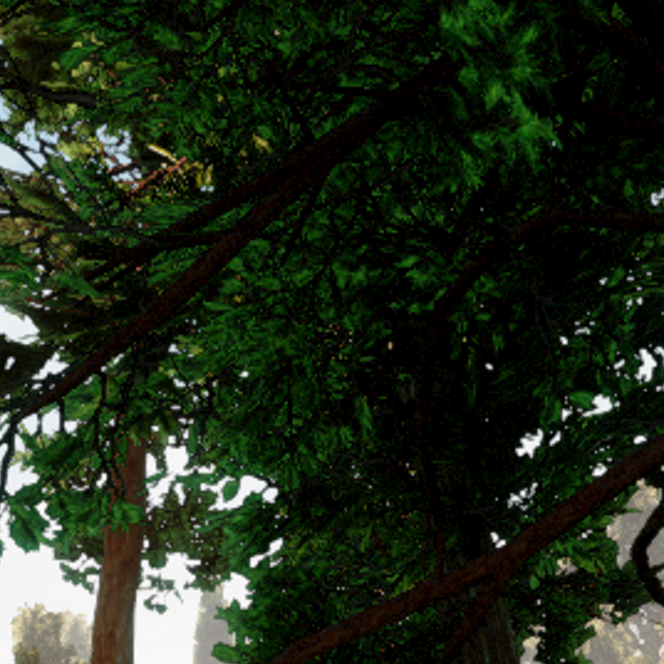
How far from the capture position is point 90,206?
25.4ft

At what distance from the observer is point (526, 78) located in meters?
2.65

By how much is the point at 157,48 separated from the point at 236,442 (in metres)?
1.80

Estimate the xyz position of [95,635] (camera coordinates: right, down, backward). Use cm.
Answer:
(-720, 945, -2461)

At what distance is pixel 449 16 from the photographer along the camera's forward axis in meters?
2.53

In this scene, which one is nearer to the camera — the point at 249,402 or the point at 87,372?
the point at 87,372

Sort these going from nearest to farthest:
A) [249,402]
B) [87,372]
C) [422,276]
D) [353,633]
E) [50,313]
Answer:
[87,372], [353,633], [249,402], [422,276], [50,313]

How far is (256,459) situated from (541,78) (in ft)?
8.23

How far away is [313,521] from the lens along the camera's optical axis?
10.2 metres

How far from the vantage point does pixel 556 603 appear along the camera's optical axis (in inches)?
613

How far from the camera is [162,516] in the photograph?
35.7m

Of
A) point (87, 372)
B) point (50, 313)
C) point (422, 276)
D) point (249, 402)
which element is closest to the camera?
point (87, 372)

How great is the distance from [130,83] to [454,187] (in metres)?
1.58

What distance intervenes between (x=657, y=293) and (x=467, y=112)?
7.30 metres

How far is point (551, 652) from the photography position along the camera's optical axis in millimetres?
18367

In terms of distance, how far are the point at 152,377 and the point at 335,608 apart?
1794 mm

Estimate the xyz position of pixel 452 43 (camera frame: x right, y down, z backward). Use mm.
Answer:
(414, -886, -2780)

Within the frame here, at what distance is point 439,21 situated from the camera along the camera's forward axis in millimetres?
2627

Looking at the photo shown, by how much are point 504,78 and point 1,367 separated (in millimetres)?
18732

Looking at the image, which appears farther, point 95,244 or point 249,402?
point 95,244

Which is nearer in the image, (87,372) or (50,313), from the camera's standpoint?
(87,372)

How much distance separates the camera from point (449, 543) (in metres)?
12.3

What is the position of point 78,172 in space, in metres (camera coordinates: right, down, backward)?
(-2.10, -1.25, -7.90)
